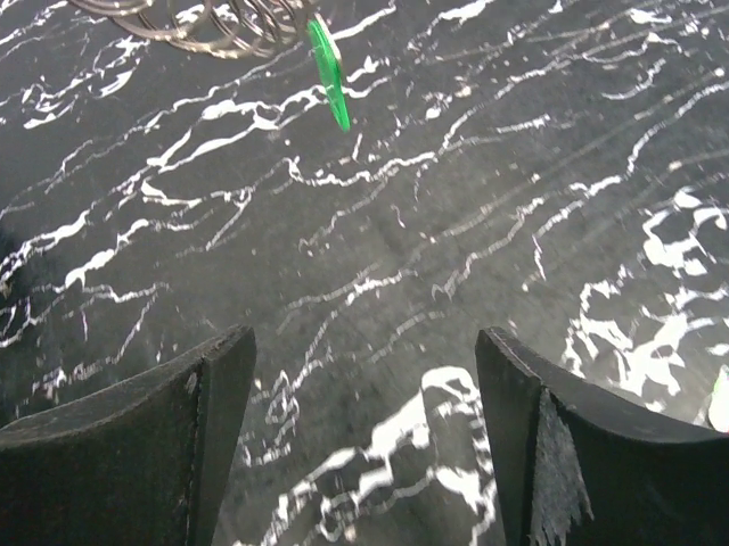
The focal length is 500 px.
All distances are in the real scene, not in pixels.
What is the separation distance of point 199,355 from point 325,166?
0.16 metres

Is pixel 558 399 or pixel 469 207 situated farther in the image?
pixel 469 207

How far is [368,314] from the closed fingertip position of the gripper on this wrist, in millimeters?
70

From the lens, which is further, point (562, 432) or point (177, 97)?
point (177, 97)

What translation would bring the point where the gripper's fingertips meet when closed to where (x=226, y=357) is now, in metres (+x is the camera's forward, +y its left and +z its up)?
(-0.024, 0.034, -0.002)

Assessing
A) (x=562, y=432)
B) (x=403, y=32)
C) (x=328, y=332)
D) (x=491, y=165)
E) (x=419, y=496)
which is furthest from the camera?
(x=403, y=32)

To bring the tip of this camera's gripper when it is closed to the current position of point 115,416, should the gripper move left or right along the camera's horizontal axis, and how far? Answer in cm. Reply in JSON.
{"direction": "left", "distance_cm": 4.1}

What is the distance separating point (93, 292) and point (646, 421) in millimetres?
260

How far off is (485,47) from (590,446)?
0.873 feet

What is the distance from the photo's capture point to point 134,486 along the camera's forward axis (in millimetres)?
79

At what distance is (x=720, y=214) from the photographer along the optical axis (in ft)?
0.67

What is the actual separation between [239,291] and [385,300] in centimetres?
7.2

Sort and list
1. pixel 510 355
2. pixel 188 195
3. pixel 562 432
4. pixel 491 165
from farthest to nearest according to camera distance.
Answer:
pixel 188 195 → pixel 491 165 → pixel 510 355 → pixel 562 432

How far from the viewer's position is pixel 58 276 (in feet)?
0.88

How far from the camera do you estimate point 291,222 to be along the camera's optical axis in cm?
25.2

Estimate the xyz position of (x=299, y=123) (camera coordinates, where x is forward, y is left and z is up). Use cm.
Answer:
(28.3, 3.7, 8.5)

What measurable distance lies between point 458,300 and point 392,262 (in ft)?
0.12

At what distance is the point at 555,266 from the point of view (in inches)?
8.28

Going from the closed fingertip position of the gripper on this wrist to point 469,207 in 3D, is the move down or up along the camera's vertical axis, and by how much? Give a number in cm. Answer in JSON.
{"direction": "up", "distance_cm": 5.0}

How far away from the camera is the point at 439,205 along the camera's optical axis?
238 millimetres

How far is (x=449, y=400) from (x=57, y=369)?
18.7 centimetres

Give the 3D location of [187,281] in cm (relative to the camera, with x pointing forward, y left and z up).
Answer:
(24.8, 8.7, -0.4)

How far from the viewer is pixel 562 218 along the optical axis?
0.722 feet

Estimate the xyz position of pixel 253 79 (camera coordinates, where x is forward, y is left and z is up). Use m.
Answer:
(0.309, 0.068, 0.120)

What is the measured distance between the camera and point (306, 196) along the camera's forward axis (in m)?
0.26

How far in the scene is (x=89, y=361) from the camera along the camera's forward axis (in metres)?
0.24

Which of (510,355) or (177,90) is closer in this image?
(510,355)
